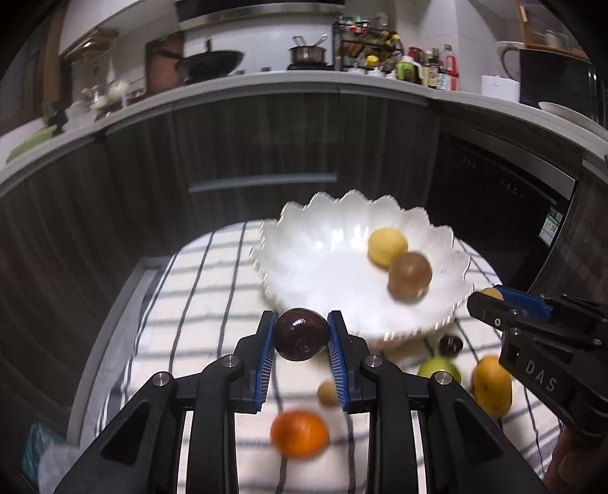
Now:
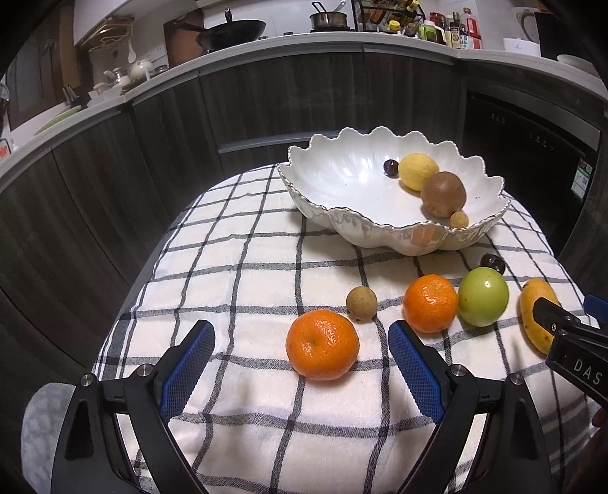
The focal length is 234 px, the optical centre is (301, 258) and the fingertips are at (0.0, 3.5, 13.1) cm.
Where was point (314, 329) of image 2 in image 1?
[293, 428]
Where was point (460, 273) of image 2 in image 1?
[421, 354]
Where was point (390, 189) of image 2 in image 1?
[359, 263]
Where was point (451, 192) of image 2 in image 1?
[418, 274]
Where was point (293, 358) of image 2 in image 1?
[276, 444]
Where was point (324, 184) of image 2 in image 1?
[296, 260]
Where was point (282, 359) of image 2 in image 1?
[266, 442]
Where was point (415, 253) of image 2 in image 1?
[381, 349]
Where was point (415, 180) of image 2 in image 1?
[383, 257]
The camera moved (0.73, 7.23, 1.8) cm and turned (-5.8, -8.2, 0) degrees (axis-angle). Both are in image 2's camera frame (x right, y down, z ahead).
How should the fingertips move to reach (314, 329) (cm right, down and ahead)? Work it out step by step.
Match in image 1: (293, 428)
Lens distortion: too large to triangulate
Depth by eye ~ 13.9 cm
Right of the camera ~ 0.8 cm
Down from the camera ~ 4.4 cm
From the fingertips = (right, down, depth) - fingertips = (0.8, 4.4, 13.9) - (0.0, 3.5, 13.1) = (0.8, 0.9, 0.8) cm
Would closing now pinch that exact spot? maybe
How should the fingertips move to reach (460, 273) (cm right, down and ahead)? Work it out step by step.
Match in image 1: (421, 354)
Lens distortion: too large to triangulate
Depth by eye ~ 19.9 cm
Right of the camera ~ 16.3 cm
Down from the camera ~ 1.6 cm
From the fingertips = (right, down, depth) - fingertips = (16.3, 1.6, 19.9) - (0.0, 3.5, 13.1) = (16.3, -1.9, 6.8) cm
Would closing now pinch that exact spot? no
